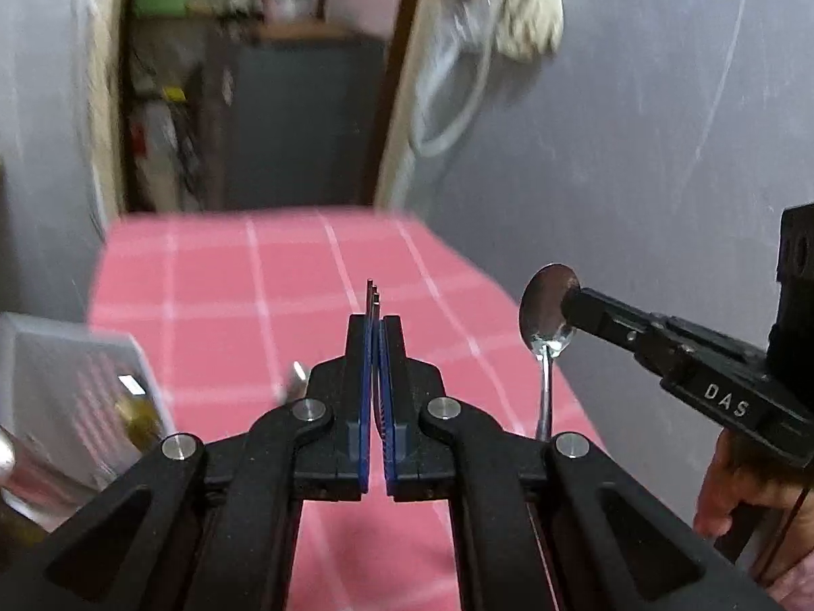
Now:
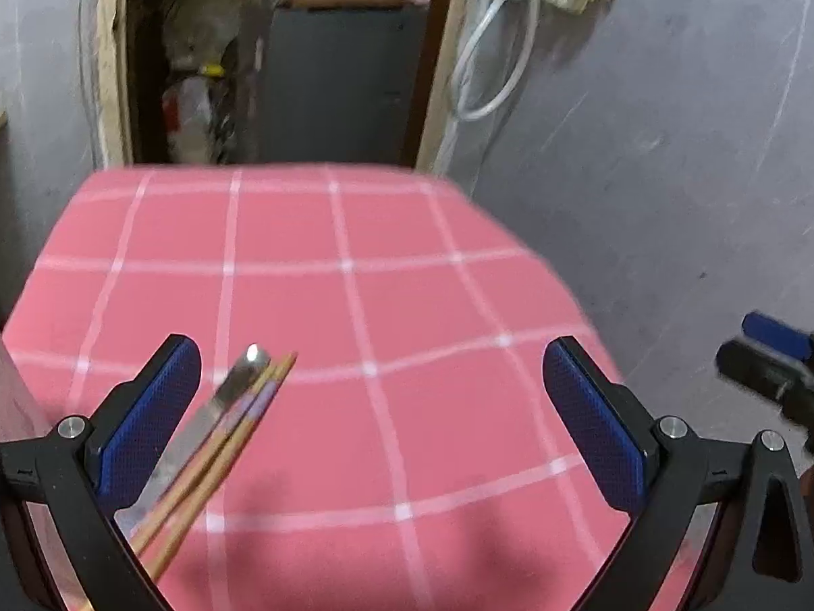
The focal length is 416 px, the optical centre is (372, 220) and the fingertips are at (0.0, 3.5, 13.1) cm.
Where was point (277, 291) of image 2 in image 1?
[304, 322]
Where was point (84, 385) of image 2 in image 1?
[175, 413]
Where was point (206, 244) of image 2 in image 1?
[239, 287]
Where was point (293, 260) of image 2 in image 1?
[312, 297]
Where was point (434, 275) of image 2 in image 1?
[417, 301]
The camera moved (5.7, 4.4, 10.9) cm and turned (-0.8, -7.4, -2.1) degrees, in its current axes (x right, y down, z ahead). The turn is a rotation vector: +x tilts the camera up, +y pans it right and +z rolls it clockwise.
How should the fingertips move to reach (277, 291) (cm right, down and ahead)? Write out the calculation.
In image 1: (304, 322)
Lens distortion: small
With the camera's turn undone = (304, 322) rotated by (0.8, 7.4, 2.1) degrees = (355, 313)
Disparity in x = 355 − 277 = 78 px
Pixels from centre = 355 − 372 = -17 px
Depth = (focal length × move right − pixels from centre × move ahead) / disparity = (416 × 5.7 − (-17) × 10.9) / 78 = (2371.2 − (-185.3)) / 78 = 2556.5 / 78 = 32.8 cm
Right of the camera ≈ -7.7 cm
Down from the camera ≈ 5.8 cm
Offset = (right, down, depth) − fingertips = (-7.7, 5.8, 32.8) − (0.0, 3.5, 13.1) = (-7.7, 2.3, 19.7) cm
Between the fingers? no
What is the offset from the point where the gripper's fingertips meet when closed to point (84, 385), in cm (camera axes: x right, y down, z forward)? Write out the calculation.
In image 1: (175, 413)
Lens distortion: too large to triangulate
Depth ≈ 21.6 cm
Right of the camera ≈ -19.5 cm
Down from the camera ≈ 11.3 cm
Offset = (right, down, depth) − fingertips = (-19.5, 11.3, 21.6) − (0.0, 3.5, 13.1) = (-19.5, 7.8, 8.5) cm
Between the fingers? no
